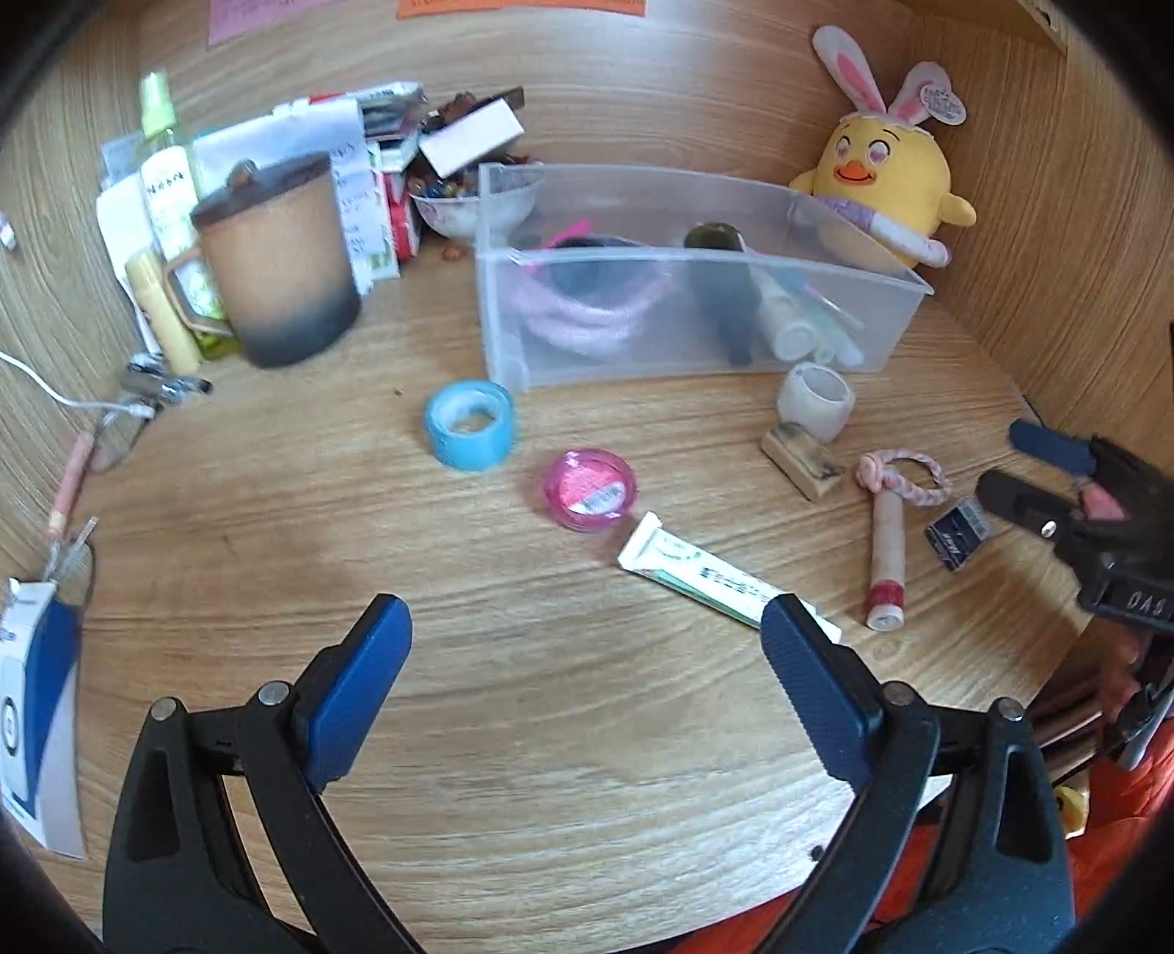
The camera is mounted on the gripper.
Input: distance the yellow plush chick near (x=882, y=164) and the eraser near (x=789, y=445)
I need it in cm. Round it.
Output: roughly 33 cm
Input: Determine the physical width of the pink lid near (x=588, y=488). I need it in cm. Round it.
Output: I'd say 4 cm.
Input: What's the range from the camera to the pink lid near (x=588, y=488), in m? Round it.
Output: Roughly 0.17 m.
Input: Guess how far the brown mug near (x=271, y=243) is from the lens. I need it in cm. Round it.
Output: About 17 cm from the camera.
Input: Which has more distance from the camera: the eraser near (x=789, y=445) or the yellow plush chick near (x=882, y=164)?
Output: The yellow plush chick, by depth.
